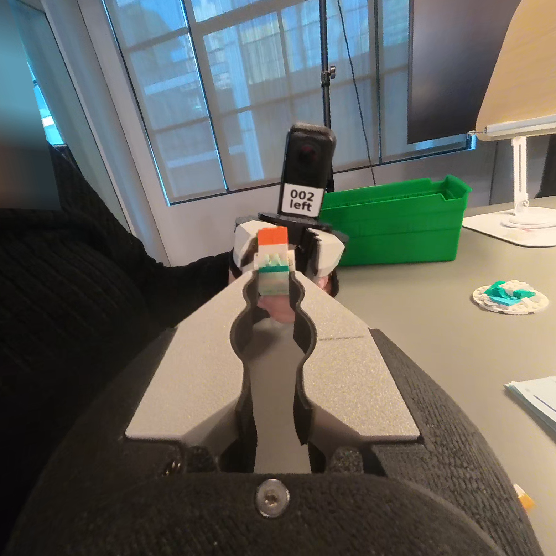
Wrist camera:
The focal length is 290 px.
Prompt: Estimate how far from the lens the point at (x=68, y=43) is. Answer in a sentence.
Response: Along the camera's viewing axis, the point at (x=68, y=43) is 2526 mm out.

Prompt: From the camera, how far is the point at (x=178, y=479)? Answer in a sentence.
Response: Looking through the camera, the point at (x=178, y=479) is about 50 mm away.

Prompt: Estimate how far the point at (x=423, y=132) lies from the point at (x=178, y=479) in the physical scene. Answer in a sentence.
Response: As the crow flies, the point at (x=178, y=479) to the point at (x=423, y=132) is 1635 mm.

